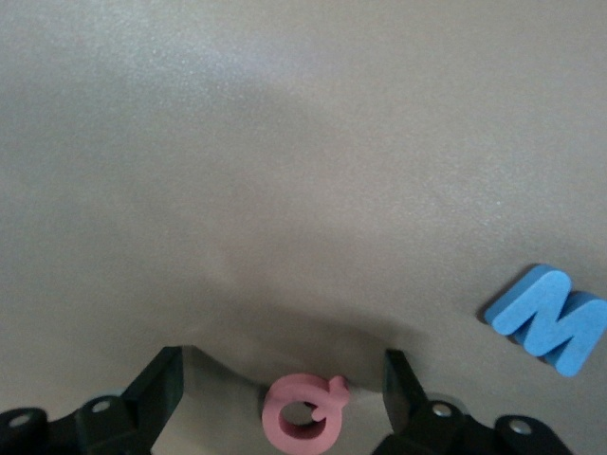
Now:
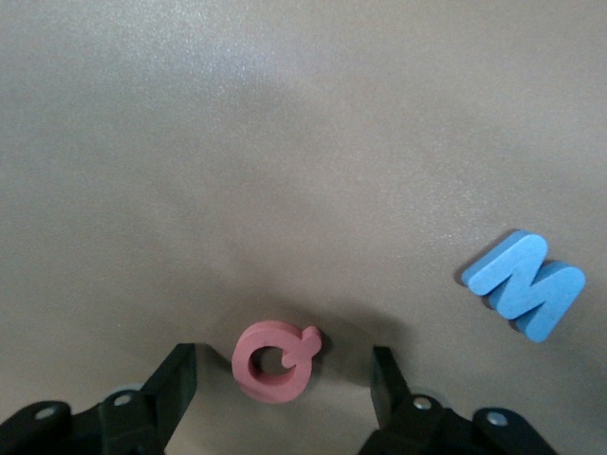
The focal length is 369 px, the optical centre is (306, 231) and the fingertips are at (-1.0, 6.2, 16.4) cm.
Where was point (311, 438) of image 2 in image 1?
out of view
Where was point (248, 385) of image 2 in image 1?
[280, 440]
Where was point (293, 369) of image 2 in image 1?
[323, 421]
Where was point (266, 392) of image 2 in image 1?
[298, 446]
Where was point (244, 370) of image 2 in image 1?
[275, 426]
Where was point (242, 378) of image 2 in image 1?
[272, 434]
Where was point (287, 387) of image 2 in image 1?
[319, 440]
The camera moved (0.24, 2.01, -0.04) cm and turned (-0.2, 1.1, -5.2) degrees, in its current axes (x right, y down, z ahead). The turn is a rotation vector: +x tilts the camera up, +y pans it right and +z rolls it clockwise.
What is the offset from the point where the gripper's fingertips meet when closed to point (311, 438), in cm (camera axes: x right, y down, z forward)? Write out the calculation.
Same point in image 1: out of view, so can't triangulate
Estimated depth ≈ 15.8 cm
Right of the camera = (x - centre x) · depth / focal length = (311 - 306) · 15.8 / 369 = 0.2 cm
Down from the camera = (y - centre y) · depth / focal length = (438 - 231) · 15.8 / 369 = 8.9 cm
From the fingertips = (right, down, depth) - fingertips = (0.2, 8.9, 15.8) - (-1.0, 6.2, 16.4) = (1.2, 2.7, -0.6) cm
Between the fingers? no
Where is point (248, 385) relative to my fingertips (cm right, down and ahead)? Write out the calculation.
Same point in image 1: (280, 440)
Lens distortion: small
With the camera's turn undone = (280, 440) rotated by (0.2, -1.1, 5.2) degrees = (254, 435)
Shift in y = 435 - 385 = 50 px
Pixels from centre = 435 - 231 = 204 px
Depth = (focal length · move down - pixels from centre · move ahead) / shift = (369 · 2.01 - 204 · (-0.04)) / 50 = (741.69 - (-8.16)) / 50 = 749.85 / 50 = 15.0 cm
Right of the camera = (x - centre x) · depth / focal length = (248 - 306) · 15.0 / 369 = -2.4 cm
Down from the camera = (y - centre y) · depth / focal length = (385 - 231) · 15.0 / 369 = 6.3 cm
From the fingertips = (right, down, depth) - fingertips = (-2.4, 6.3, 15.0) - (-1.0, 6.2, 16.4) = (-1.4, 0.1, -1.4) cm
Between the fingers? yes
